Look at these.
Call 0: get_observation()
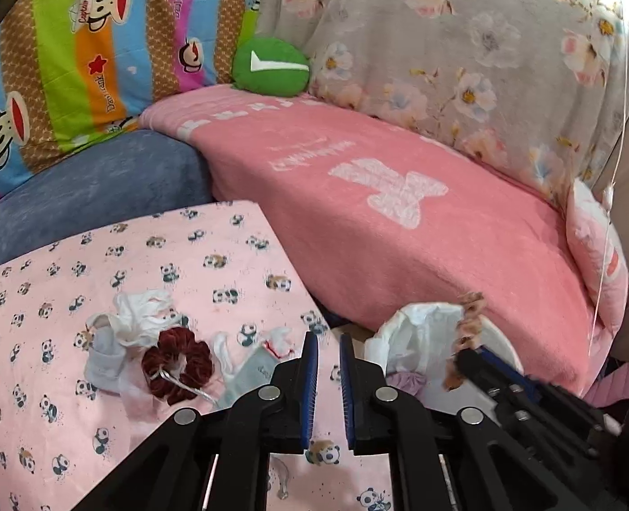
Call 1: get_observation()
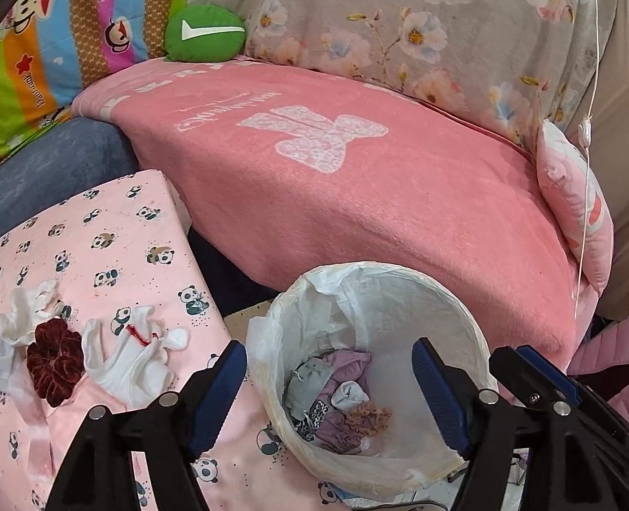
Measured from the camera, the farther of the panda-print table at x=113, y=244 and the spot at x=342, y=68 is the spot at x=342, y=68.
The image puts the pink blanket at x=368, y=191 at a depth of 37 centimeters.
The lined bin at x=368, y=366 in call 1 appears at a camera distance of 43 centimeters.
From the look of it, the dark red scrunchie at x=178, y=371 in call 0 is 25 centimeters from the camera.
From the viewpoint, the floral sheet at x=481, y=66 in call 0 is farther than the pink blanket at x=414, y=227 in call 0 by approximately 17 centimeters.
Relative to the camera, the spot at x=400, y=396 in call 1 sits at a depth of 37 centimeters.
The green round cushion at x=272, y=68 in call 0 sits 99 centimeters from the camera.
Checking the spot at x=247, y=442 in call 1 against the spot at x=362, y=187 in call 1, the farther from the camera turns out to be the spot at x=362, y=187 in call 1.
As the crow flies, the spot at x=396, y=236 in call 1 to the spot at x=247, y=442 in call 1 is 28 centimeters.
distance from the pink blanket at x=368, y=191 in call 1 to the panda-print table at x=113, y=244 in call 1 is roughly 35 centimeters
